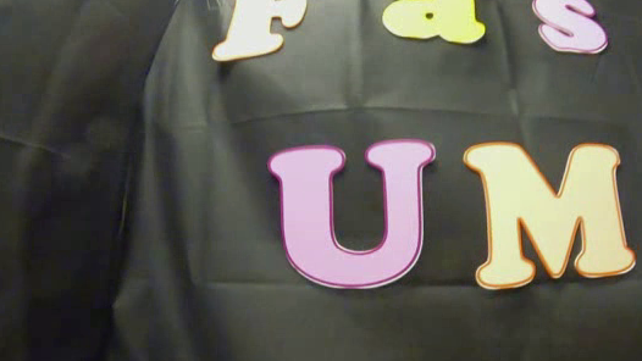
> Along the viewing direction, how far away is the spot at pixel x=394, y=43? Roughly is fine. Write numbers in words.
Seventy-seven centimetres
> Along the viewing direction, how far away is the spot at pixel x=363, y=195? Roughly is fine. Write numbers in words.
Sixty-eight centimetres
> Along the viewing direction, how far away is the spot at pixel x=399, y=338? Roughly is fine. Write numbers in words.
Fifty-nine centimetres
> Along the viewing direction, how far away is the spot at pixel x=372, y=103? Roughly is fine. Write numbers in words.
Seventy-three centimetres
> Along the viewing direction, how far away is the spot at pixel x=322, y=153? Roughly is fine. Write numbers in words.
Seventy-two centimetres
> Along the viewing direction, how far away is the spot at pixel x=457, y=303? Roughly is fine. Write numbers in words.
Fifty-eight centimetres
